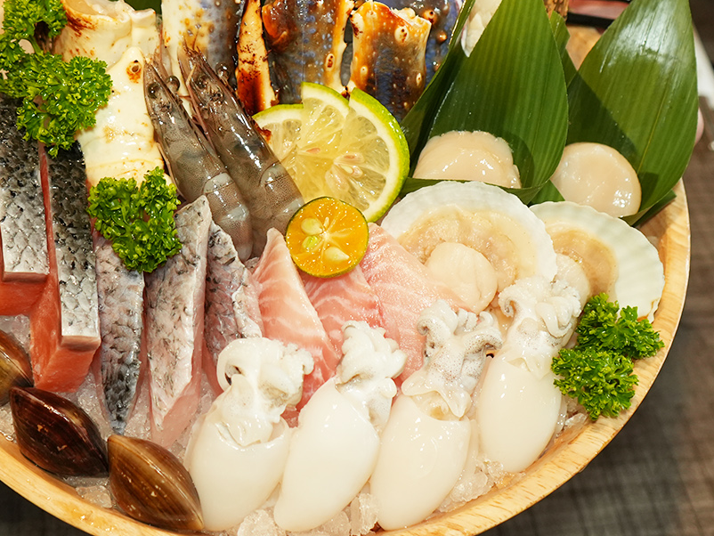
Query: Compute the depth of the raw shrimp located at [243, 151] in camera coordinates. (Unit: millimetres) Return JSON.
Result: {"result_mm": 511}
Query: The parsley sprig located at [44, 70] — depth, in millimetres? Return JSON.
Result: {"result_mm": 483}
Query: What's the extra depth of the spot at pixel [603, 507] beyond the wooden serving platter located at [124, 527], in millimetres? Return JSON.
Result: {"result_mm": 117}
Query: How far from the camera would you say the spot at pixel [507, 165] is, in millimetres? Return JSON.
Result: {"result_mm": 511}
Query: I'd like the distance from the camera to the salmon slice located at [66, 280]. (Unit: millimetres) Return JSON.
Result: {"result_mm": 446}
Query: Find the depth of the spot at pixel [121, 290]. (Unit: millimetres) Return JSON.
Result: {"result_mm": 455}
